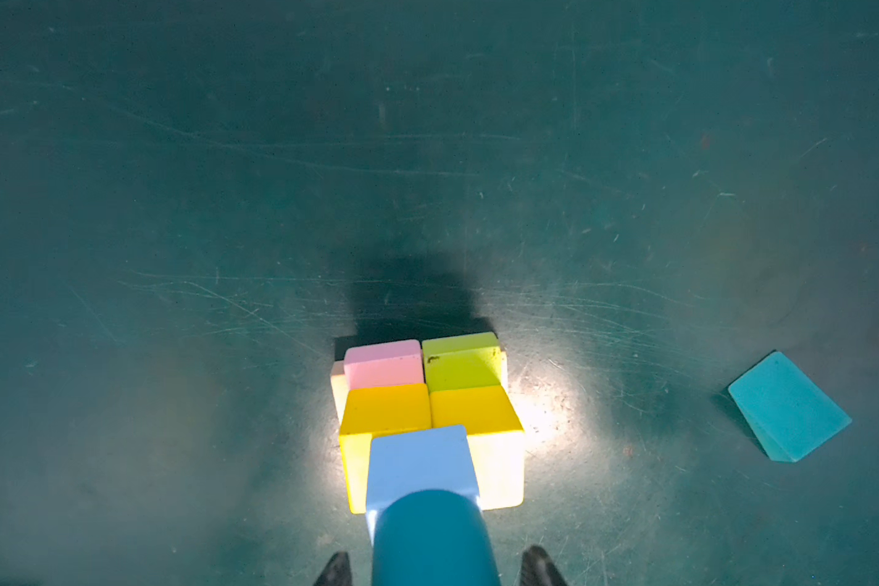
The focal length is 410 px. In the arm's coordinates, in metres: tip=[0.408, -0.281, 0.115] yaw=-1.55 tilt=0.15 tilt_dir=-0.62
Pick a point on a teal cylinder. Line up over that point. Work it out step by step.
Teal cylinder: at (437, 564)
Going straight down, the gripper lands at: (431, 577)
Error right in the image ≈ 0.001 m
Error up in the image ≈ 0.007 m
Image right, in the arm's axes = (cos(yaw), sin(yaw)) = (cos(-1.55), sin(-1.55)) = (0.021, -1.000)
Image up, in the arm's axes = (-sin(yaw), cos(yaw)) = (1.000, 0.021)
Move = error right · image right + error up · image up = 0.001 · (0.021, -1.000) + 0.007 · (1.000, 0.021) = (0.007, -0.001) m
Target = tip + move = (0.408, -0.281) + (0.007, -0.001) = (0.415, -0.282) m
Length of the move = √(0.007² + (-0.001)²) = 0.007 m
Lined up before moving (within 0.02 m)? 0.007 < 0.02, so yes
